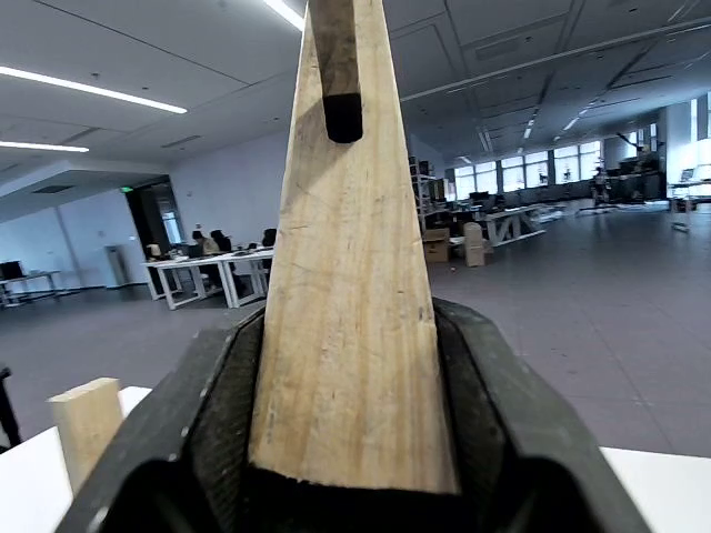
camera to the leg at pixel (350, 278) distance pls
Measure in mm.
about 84 mm

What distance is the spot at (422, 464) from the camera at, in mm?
about 66 mm

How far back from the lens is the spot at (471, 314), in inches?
about 2.9 in

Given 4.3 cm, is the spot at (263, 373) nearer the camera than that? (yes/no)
no

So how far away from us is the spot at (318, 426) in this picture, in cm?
about 7.1 cm

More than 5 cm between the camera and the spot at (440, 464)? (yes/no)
yes

